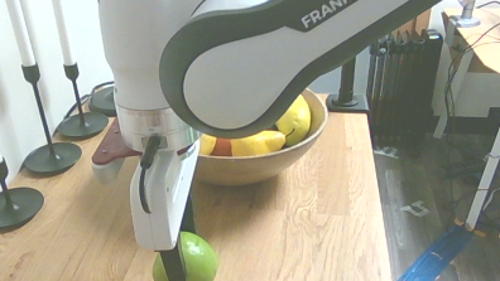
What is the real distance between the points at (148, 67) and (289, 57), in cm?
14.8
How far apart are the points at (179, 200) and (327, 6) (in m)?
0.257
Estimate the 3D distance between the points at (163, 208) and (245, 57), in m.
0.175
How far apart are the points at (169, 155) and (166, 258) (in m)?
0.135
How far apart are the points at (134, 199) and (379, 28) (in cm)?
25.2
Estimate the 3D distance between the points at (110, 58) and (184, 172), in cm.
15.2
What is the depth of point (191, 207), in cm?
60.7
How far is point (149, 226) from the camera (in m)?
0.458
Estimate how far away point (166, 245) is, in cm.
46.6
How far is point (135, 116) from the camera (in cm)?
47.0
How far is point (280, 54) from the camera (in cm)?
34.1
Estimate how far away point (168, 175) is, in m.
0.462
